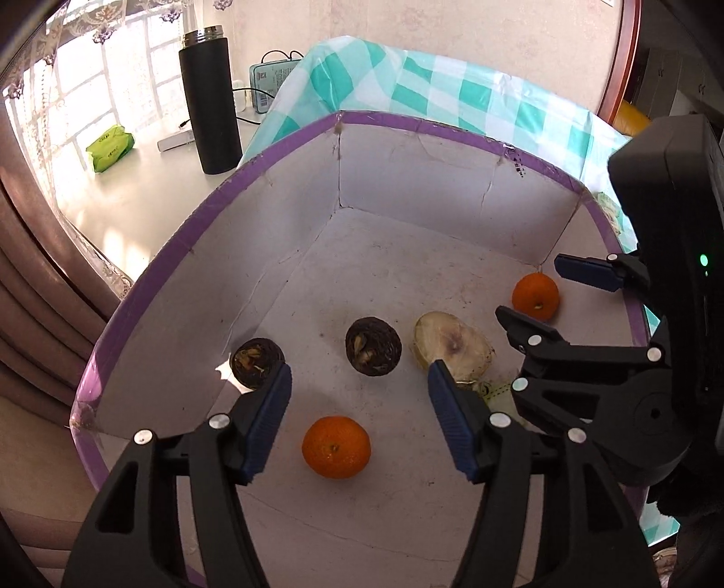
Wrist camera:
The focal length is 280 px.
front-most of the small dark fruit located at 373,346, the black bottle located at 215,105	The small dark fruit.
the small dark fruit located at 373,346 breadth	4 centimeters.
